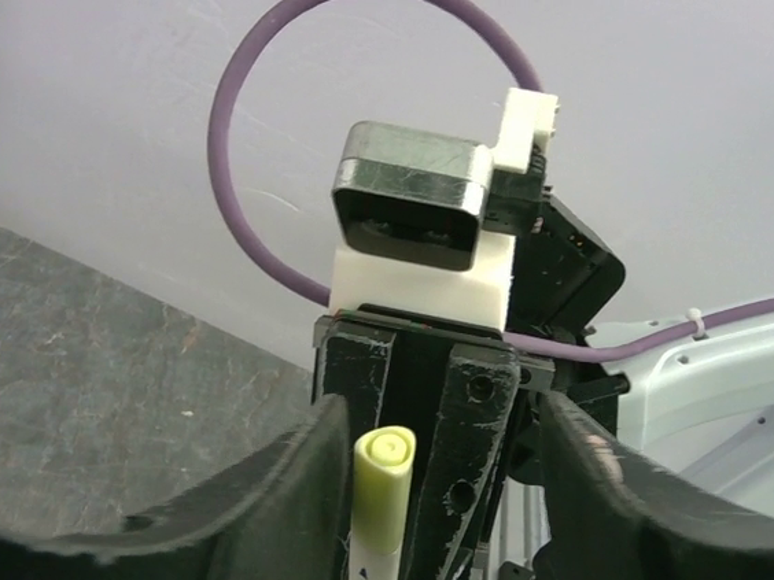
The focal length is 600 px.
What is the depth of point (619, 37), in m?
0.561
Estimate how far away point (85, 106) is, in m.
0.637
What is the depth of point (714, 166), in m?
0.605
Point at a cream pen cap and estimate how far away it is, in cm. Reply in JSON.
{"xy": [386, 446], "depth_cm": 12.6}
